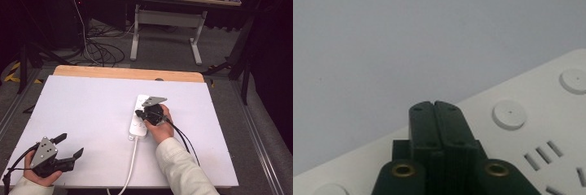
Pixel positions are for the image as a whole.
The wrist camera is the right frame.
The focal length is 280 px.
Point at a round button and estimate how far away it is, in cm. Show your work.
Position in the image: (510, 113)
Edge pixels: (492, 115), (526, 115)
Size in pixels = 526 − 492 = 34 px
Actual size ≈ 1.5 cm
Distance from the camera = focal length × actual size ÷ size in pixels = 280 × 1.5 ÷ 34 = 12.4 cm
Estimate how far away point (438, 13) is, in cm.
22.1
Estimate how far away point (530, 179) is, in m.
0.11
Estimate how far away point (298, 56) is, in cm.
19.3
